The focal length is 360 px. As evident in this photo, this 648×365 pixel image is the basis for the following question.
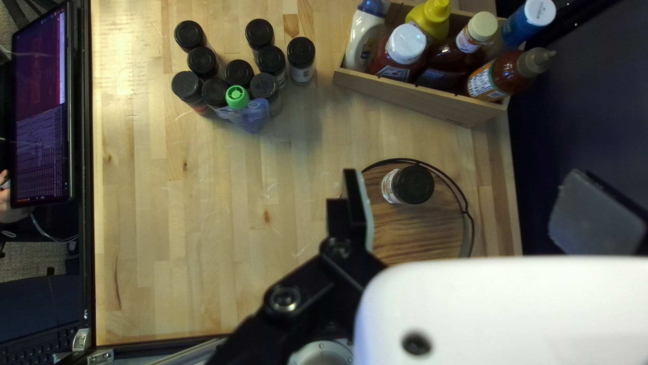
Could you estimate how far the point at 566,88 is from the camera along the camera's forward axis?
2.401 ft

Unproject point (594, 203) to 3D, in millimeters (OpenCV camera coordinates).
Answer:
(100, 9, 129)

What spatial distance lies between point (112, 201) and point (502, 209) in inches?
27.57

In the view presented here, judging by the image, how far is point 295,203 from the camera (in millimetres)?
641

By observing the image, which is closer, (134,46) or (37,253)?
(134,46)

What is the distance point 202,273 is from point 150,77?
1.204ft

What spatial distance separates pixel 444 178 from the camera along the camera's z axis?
0.65 meters

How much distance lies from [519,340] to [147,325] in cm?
68.2

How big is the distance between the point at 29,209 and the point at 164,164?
13.71 inches

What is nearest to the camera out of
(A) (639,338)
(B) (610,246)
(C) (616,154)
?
(A) (639,338)

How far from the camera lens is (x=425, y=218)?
62.3cm

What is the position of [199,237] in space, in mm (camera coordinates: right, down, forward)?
(-210, 106, 630)

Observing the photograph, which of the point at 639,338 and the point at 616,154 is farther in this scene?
the point at 616,154

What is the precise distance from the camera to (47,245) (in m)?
1.48

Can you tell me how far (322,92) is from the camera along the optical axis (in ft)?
2.16

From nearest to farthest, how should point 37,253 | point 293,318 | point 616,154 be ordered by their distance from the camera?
point 293,318
point 616,154
point 37,253

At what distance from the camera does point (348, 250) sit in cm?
10.4

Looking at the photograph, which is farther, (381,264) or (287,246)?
(287,246)

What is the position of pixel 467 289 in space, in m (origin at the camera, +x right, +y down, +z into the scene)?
(0.031, 0.023, 0.073)

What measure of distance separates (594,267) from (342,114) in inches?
23.39

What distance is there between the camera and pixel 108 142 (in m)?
0.64

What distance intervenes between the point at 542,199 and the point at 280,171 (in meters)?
0.60

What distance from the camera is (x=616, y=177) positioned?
0.63 m
